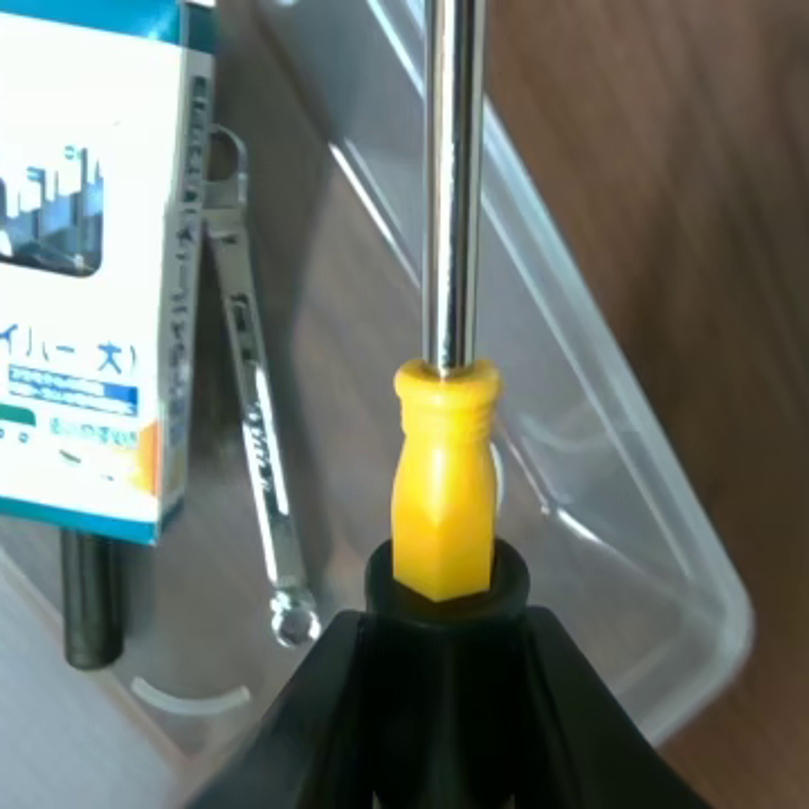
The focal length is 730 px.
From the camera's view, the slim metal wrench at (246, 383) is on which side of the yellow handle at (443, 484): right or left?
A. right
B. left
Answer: B
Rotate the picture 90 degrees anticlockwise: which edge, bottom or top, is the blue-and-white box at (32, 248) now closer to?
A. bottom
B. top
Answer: A
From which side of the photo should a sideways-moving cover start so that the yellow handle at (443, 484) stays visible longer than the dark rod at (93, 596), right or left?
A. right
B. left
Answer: B
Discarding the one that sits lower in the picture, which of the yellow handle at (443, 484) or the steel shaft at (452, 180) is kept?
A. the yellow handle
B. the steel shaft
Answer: B
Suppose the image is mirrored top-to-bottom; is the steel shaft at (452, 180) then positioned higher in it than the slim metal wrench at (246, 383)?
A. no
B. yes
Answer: A
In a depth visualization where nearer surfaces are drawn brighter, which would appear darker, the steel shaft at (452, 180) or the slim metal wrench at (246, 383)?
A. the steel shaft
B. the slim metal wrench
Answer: B
